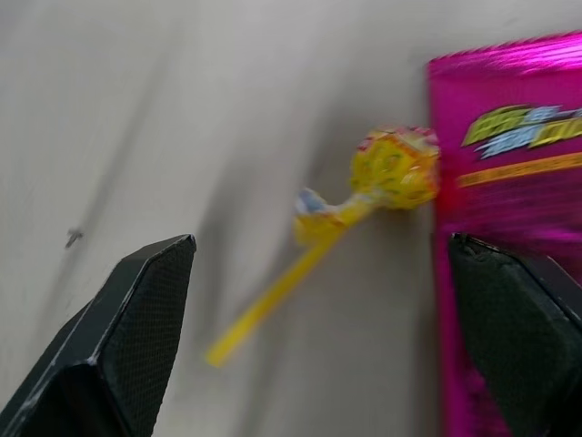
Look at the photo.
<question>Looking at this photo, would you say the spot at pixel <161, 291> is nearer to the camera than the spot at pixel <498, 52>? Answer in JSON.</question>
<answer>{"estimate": true}</answer>
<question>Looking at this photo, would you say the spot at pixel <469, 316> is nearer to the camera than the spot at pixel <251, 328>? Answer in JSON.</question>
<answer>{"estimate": true}</answer>
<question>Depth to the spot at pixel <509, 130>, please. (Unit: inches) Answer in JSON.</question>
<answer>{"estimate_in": 4.0}</answer>
